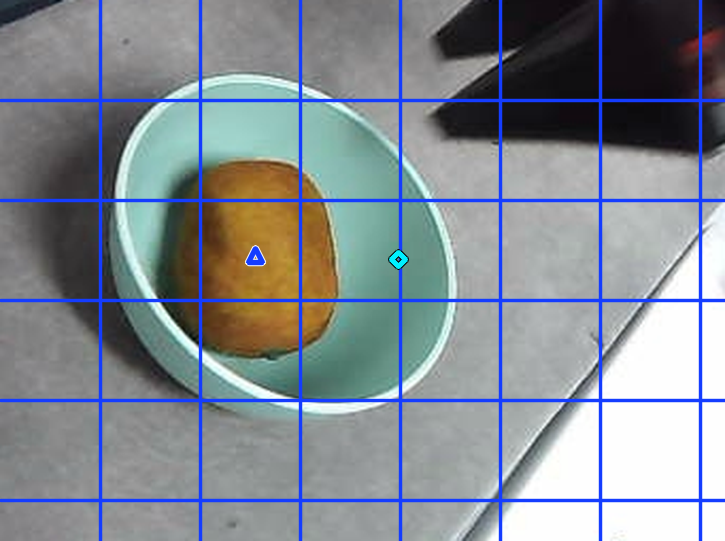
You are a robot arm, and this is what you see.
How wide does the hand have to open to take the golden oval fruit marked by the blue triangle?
5.4 centimetres
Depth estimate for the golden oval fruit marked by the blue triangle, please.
31.2 centimetres
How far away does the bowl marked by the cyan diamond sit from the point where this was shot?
35.9 centimetres
